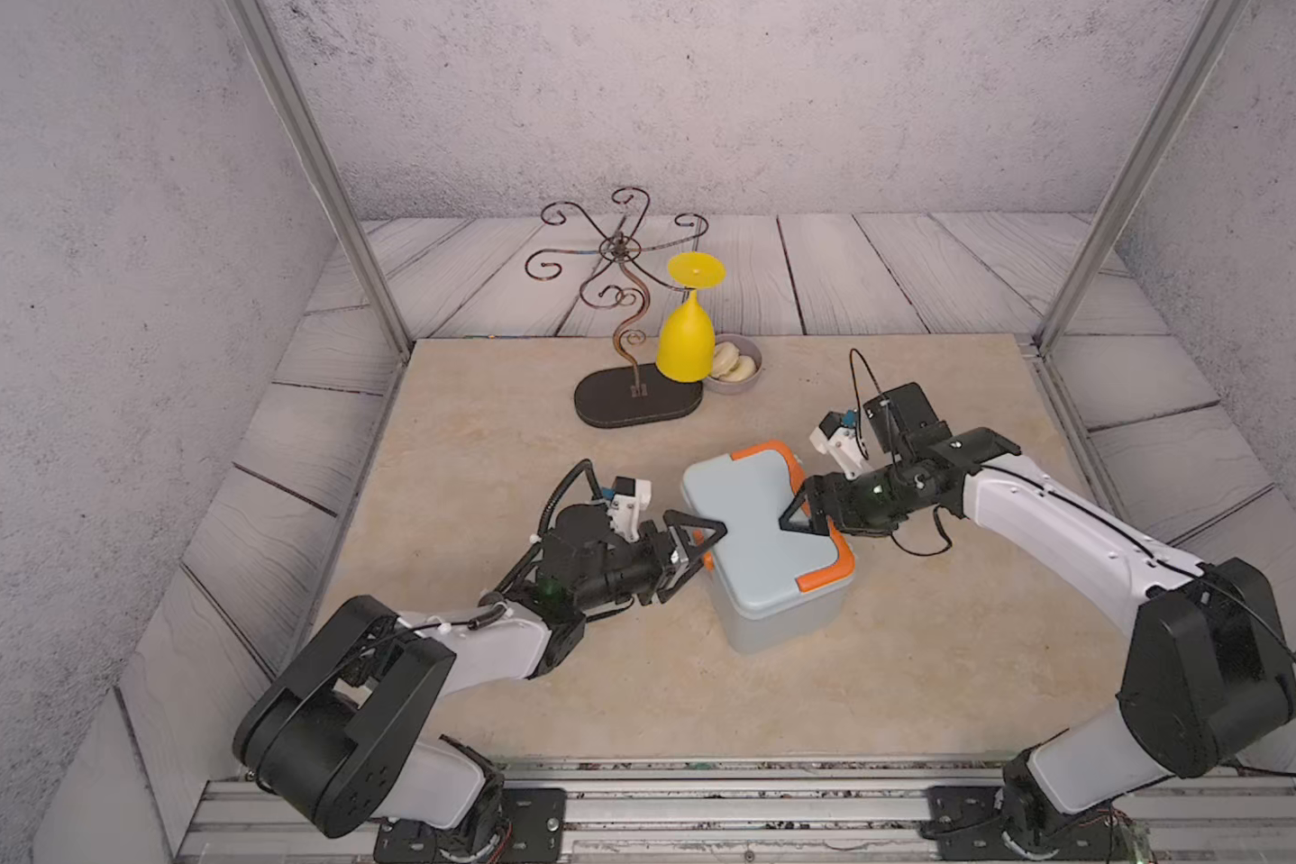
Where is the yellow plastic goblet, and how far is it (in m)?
(683, 349), 0.929 m
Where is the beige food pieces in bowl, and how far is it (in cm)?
(730, 364), 111.5 cm
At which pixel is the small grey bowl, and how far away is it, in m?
(747, 348), 1.141 m
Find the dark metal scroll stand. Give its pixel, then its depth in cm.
(636, 395), 113.4 cm
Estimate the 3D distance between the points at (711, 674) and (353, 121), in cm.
89.4
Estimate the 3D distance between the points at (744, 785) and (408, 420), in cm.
75.7
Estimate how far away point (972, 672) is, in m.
0.859
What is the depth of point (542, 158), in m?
1.007
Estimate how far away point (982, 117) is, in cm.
95.9
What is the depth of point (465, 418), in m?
1.135
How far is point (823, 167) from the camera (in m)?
1.019
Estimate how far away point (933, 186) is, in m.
1.043
